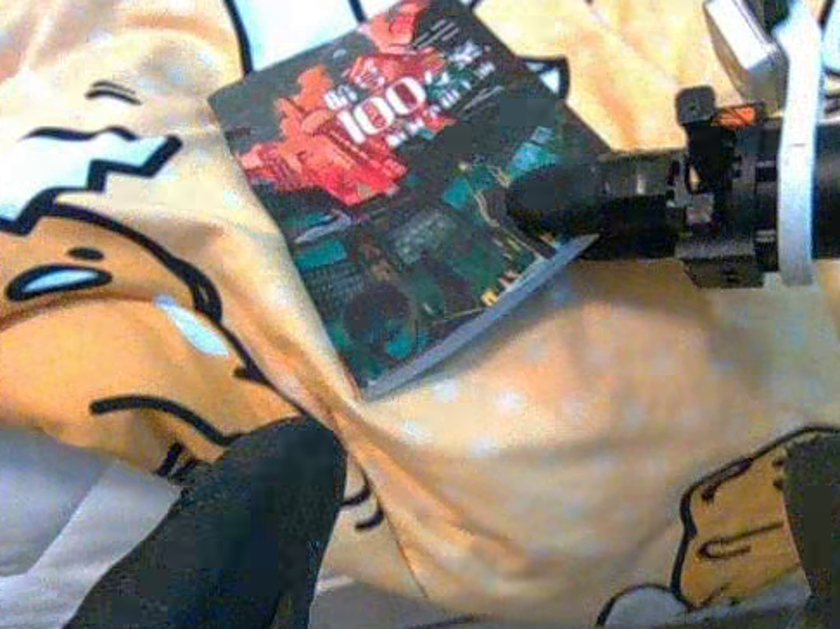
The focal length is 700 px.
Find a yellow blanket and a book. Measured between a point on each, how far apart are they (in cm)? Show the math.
Yellow blanket: pixel (590, 458), depth: about 31.5 cm
Book: pixel (382, 142), depth: about 33.6 cm
Offset across the image: about 17.9 cm
Depth offset = 33.6 - 31.5 = 2.1 cm
Straight-line distance = sqrt(offset across the image^2 + depth offset^2) = sqrt(17.9^2 + 2.1^2) = 18.0 cm
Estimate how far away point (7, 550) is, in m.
0.33
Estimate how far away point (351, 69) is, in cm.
35.7
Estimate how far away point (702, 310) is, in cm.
32.1
